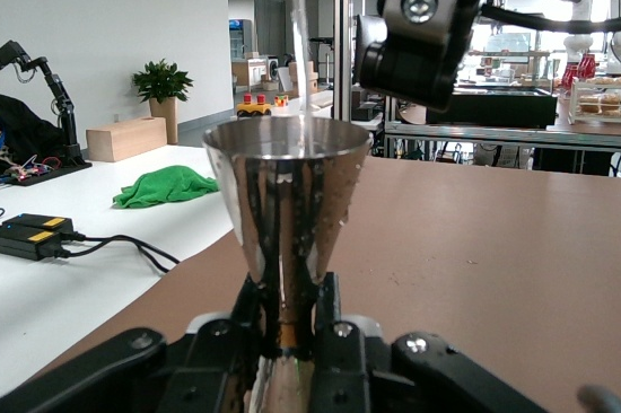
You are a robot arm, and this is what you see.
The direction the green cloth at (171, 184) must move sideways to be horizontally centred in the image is right.
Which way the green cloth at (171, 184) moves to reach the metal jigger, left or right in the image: right.
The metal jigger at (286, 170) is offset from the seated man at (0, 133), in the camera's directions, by 1009 mm right, 48 mm down and 1281 mm back.
